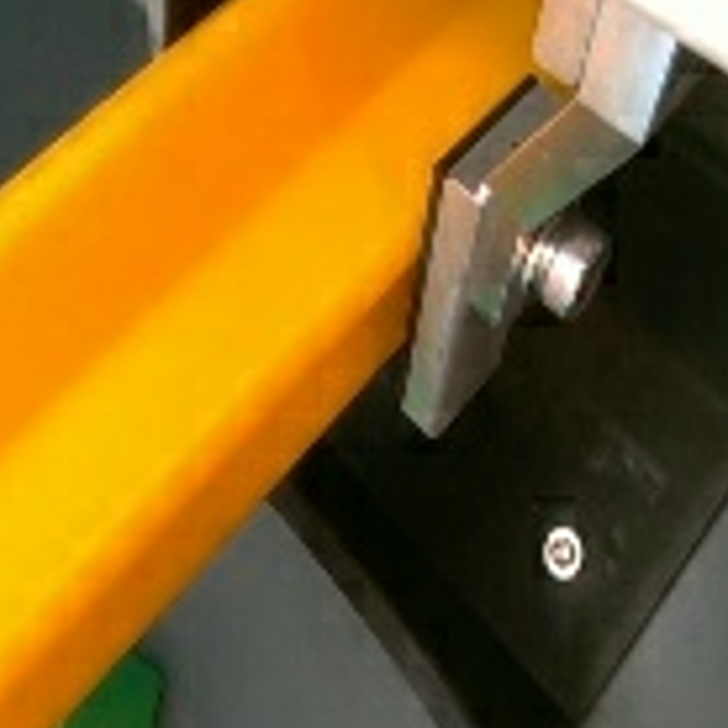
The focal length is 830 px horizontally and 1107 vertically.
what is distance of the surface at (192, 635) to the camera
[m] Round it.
Estimated at 0.27 m.

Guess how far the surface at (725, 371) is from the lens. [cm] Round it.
The camera is 21 cm from the surface at (725, 371).

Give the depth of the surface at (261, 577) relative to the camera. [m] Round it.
Looks like 0.26 m.

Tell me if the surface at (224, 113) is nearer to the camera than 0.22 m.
Yes

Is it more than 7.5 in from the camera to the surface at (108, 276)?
No

